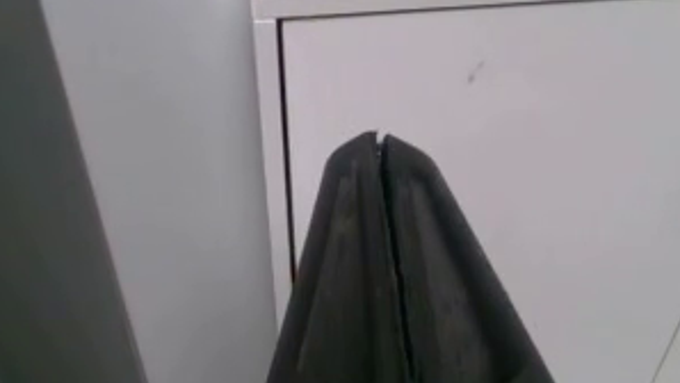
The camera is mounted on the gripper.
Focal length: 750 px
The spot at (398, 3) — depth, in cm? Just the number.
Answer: 26
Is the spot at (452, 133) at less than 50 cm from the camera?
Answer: yes
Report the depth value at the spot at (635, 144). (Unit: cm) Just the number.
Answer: 31
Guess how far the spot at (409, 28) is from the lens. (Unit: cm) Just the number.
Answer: 26
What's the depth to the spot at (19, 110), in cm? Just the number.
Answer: 43
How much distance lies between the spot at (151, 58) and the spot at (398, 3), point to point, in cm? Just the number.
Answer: 30
